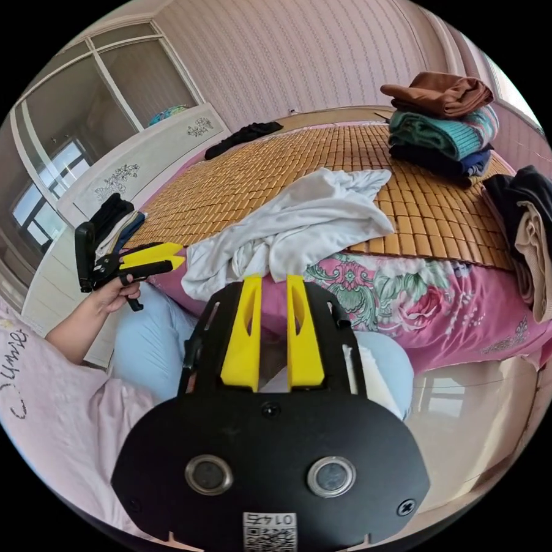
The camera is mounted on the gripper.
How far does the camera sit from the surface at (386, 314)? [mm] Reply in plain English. That's 180 mm.
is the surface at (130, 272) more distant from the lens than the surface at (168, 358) No.
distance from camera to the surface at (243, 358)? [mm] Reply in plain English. 65 mm, roughly.
